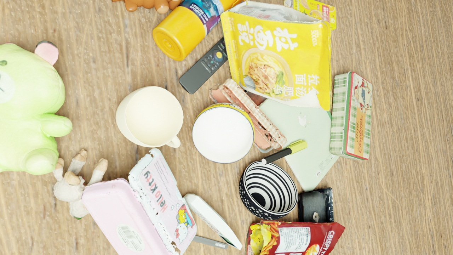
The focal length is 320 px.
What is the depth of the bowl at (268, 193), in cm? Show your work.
Edges: (238, 190), (297, 190)
Physical size across the line of sight ≈ 11.8 cm
Apparent size = 297 − 238 = 59 px
Distance from the camera = focal length × physical size / apparent size = 320 × 11.8 / 59 = 64.0 cm
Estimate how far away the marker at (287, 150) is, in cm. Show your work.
Edges: (261, 161), (306, 142)
Physical size across the line of sight ≈ 10.5 cm
Apparent size = √((306 − 261)² + (161 − 142)²) = 49 px
Distance from the camera = focal length × physical size / apparent size = 320 × 10.5 / 49 = 68.6 cm
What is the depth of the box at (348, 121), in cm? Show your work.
Edges: (354, 72), (348, 158)
Physical size across the line of sight ≈ 21.4 cm
Apparent size = √((354 − 348)² + (158 − 72)²) = 86 px
Distance from the camera = focal length × physical size / apparent size = 320 × 21.4 / 86 = 79.6 cm
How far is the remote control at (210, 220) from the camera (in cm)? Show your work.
Edges: (185, 194), (242, 246)
Physical size across the line of sight ≈ 14.7 cm
Apparent size = √((242 − 185)² + (246 − 194)²) = 77 px
Distance from the camera = focal length × physical size / apparent size = 320 × 14.7 / 77 = 61.1 cm
